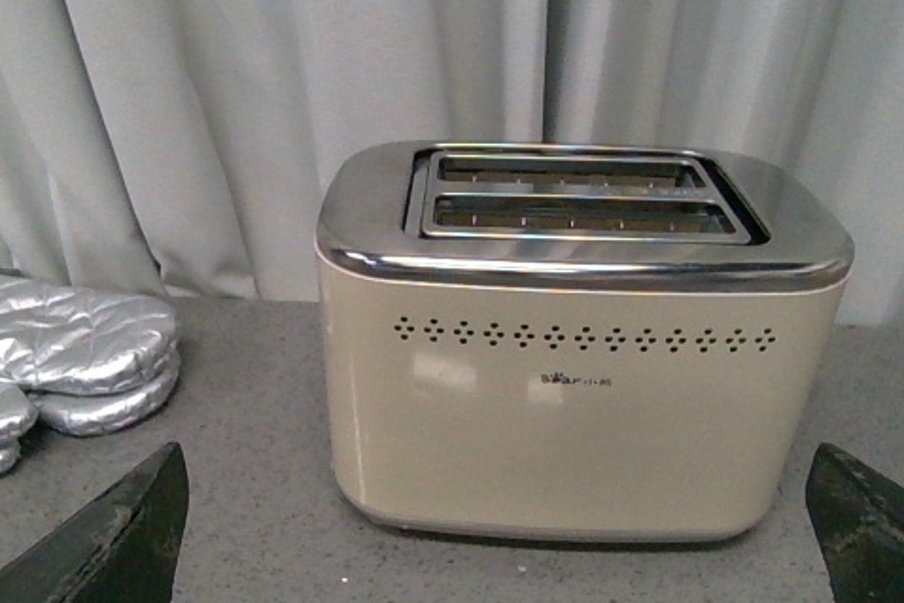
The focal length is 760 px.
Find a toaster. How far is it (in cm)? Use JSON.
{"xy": [581, 344], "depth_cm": 33.6}
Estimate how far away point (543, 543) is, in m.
0.42
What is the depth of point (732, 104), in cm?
53.6
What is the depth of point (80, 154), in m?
0.57
